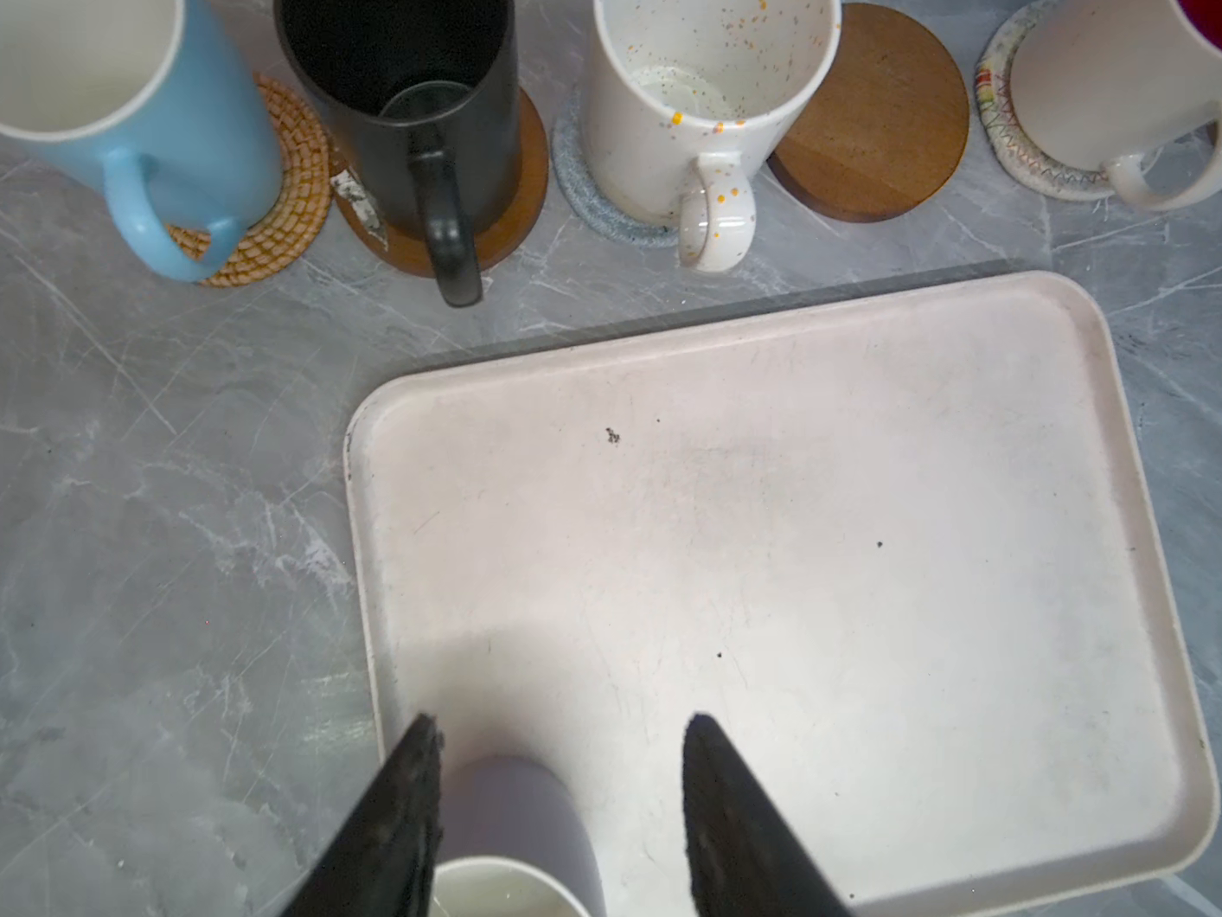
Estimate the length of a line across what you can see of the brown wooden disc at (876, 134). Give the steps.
Real span ≈ 11.0 cm
Edges: (836, 218), (927, 30)
Span in the image = √((927 − 836)² + (218 − 30)²) = 209 px
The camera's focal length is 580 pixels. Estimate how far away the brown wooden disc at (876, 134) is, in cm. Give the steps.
Depth = focal length × real span / span in the image = 580 × 11.0 / 209 = 30.5 cm
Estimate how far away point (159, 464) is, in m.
0.282
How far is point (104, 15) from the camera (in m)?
0.229
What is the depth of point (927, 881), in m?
0.272
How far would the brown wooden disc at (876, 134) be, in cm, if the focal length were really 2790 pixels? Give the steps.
Depth = focal length × real span / span in the image = 2790 × 11.0 / 209 = 146.8 cm
